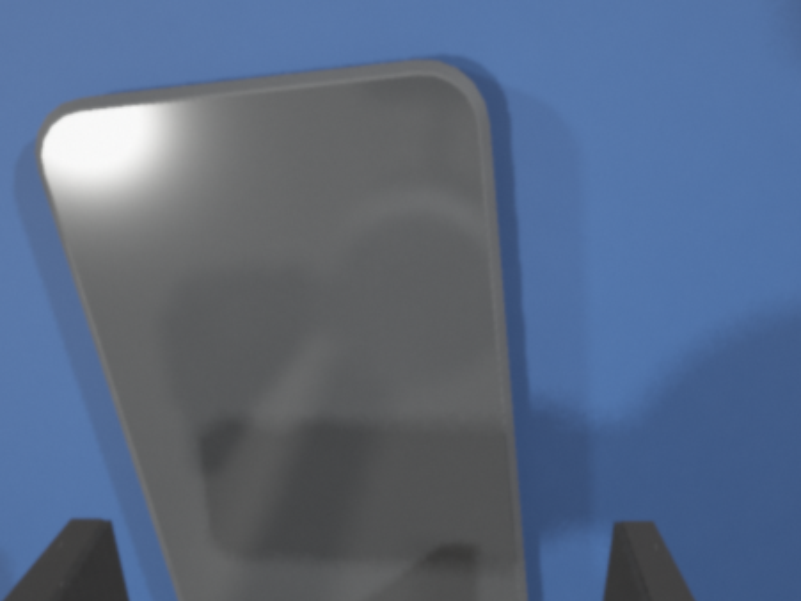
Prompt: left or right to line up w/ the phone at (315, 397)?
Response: Left, as far as I can tell.

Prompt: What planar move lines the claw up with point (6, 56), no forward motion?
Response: Translate 5.4 centimetres left and 7.3 centimetres up.

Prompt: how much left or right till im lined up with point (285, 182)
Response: Roughly 1.2 centimetres left for point (285, 182).

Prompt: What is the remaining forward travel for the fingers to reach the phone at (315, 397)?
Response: About 2.4 centimetres, forward only.

